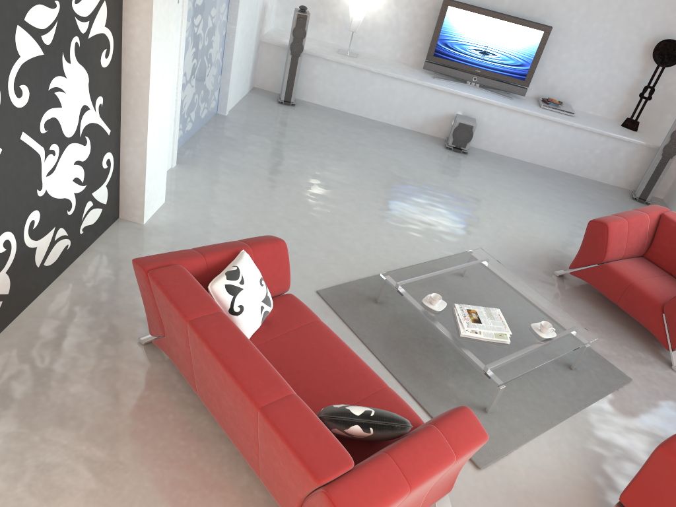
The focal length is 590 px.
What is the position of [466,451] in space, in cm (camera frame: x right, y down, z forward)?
(56, 87, 257)

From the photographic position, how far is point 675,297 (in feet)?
14.5

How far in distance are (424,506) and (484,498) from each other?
0.52 m

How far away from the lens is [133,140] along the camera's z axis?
419 centimetres

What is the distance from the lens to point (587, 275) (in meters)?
5.00

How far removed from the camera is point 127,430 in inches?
119

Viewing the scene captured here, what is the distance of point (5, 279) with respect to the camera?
10.7ft

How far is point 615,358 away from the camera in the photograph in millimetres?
4463

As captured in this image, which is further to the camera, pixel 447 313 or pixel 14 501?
pixel 447 313

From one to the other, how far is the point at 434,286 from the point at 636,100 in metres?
5.12

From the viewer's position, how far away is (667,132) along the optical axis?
7.70 m

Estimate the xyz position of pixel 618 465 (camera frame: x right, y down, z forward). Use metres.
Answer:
(1.71, 1.29, 3.57)

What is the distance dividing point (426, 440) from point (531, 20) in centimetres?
638

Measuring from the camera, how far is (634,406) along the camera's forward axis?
4046 mm

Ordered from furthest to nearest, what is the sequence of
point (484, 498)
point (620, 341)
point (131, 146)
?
1. point (620, 341)
2. point (131, 146)
3. point (484, 498)

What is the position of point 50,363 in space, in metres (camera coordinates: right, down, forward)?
(-1.60, 0.61, 3.26)

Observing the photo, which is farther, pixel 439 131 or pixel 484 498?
pixel 439 131

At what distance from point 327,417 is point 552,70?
6.54 m

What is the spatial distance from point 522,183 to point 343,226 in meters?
2.83

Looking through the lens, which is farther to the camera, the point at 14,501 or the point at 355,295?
the point at 355,295

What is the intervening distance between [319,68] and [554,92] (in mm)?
3089

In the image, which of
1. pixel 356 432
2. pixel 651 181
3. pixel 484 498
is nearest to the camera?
pixel 356 432

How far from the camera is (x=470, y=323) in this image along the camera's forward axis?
388cm
